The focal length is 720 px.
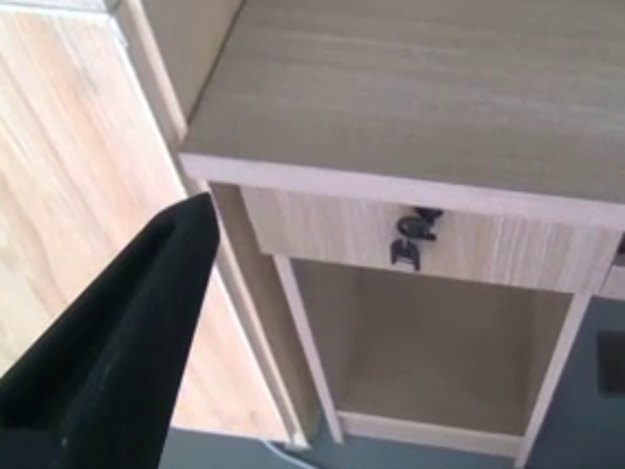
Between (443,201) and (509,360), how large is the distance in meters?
0.57

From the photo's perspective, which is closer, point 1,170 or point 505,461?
point 1,170

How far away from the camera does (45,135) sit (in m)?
0.54

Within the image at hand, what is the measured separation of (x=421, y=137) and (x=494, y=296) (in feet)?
1.97

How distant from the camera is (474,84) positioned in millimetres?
519

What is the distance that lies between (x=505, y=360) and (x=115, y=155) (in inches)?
25.31

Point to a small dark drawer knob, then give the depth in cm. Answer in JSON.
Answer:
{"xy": [412, 241], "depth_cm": 52.9}

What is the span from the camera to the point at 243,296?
2.265 feet

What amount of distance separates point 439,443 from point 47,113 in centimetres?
72.3

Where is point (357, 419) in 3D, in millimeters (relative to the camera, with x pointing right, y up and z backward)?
(62, -250, -992)

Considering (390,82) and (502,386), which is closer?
(390,82)

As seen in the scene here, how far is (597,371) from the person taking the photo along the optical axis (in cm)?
108.0

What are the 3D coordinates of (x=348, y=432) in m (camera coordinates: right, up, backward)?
(0.054, -0.287, -1.064)

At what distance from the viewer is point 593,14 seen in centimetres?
55.2

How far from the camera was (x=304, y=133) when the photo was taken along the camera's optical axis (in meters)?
0.51

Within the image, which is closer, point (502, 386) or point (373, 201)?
point (373, 201)

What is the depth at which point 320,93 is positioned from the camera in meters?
0.53

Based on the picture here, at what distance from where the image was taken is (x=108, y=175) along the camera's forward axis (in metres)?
0.56
